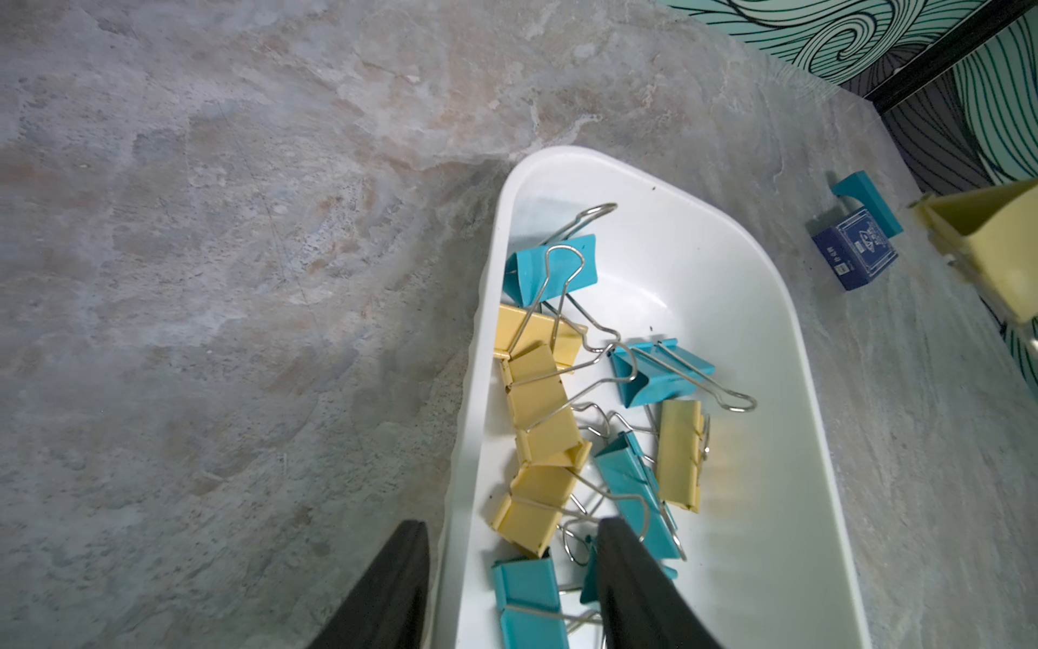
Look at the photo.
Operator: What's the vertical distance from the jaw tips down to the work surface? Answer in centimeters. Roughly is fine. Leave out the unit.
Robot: 7
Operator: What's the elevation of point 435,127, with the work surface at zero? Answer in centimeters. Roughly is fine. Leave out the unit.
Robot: 0
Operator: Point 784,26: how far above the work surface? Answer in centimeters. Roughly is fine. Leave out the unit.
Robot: 2
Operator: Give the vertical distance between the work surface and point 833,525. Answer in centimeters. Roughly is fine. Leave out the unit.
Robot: 6
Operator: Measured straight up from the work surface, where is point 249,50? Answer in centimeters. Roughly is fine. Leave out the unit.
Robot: 0
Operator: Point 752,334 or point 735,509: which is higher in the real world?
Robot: point 752,334
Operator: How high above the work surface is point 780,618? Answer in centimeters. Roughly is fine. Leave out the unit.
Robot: 3
